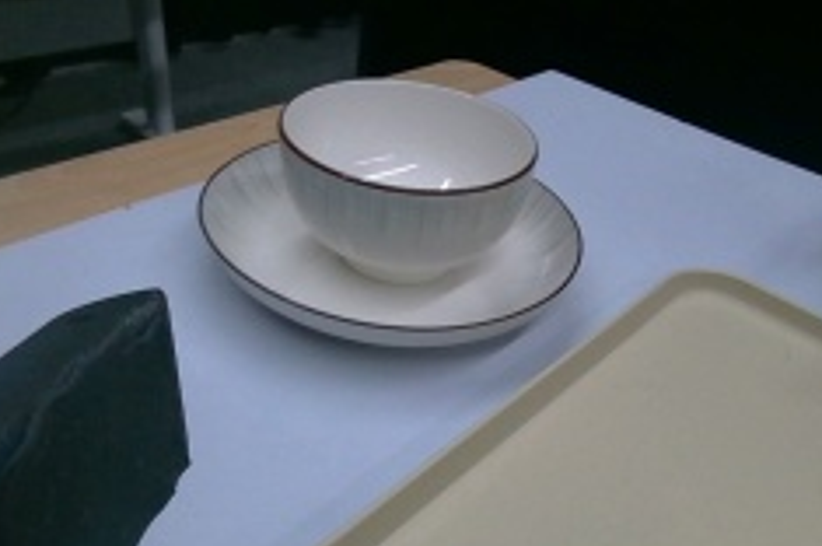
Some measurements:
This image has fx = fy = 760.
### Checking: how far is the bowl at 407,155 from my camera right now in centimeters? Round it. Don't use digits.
Thirty-eight centimetres.

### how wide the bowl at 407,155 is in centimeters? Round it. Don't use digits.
Ten centimetres.

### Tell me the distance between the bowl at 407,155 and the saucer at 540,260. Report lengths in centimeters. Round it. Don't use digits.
Nine centimetres.

